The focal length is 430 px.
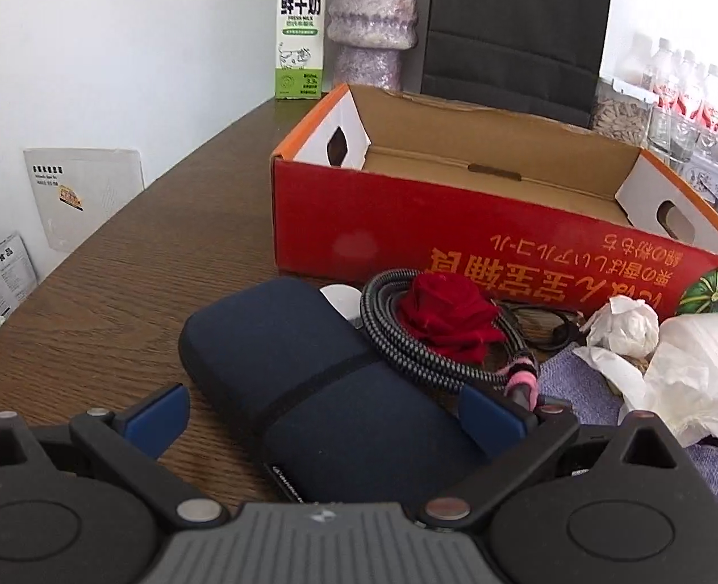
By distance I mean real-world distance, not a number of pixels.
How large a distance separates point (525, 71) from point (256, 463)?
0.592 m

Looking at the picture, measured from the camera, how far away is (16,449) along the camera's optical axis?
0.065 meters

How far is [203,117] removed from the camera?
74.7 cm

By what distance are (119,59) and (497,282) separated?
34.20 inches

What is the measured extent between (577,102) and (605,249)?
1.440 feet

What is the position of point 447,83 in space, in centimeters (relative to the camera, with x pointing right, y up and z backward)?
(13.0, 29.4, -54.3)

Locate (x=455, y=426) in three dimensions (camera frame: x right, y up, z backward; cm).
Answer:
(3.5, -4.8, -14.5)

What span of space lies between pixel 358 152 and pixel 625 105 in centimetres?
45.2

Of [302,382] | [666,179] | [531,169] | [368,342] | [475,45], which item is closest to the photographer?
[302,382]

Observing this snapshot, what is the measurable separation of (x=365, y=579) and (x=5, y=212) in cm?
149.8

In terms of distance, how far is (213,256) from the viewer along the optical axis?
0.263 metres

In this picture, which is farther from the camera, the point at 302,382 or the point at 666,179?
the point at 666,179

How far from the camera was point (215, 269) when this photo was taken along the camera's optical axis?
0.827 feet

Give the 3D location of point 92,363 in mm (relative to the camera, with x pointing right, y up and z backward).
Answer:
(-134, -37, -183)

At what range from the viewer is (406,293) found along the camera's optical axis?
203mm

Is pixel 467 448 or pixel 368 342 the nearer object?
pixel 467 448

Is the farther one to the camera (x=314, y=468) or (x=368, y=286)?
(x=368, y=286)

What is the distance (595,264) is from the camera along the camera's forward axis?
0.698 feet

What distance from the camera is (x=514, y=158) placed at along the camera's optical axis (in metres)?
0.406

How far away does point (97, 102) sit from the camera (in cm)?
74.6

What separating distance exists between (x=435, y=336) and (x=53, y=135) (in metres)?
1.089

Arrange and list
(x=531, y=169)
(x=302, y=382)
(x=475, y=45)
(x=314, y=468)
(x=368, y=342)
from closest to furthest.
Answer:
(x=314, y=468), (x=302, y=382), (x=368, y=342), (x=531, y=169), (x=475, y=45)

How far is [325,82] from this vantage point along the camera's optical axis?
0.615 meters
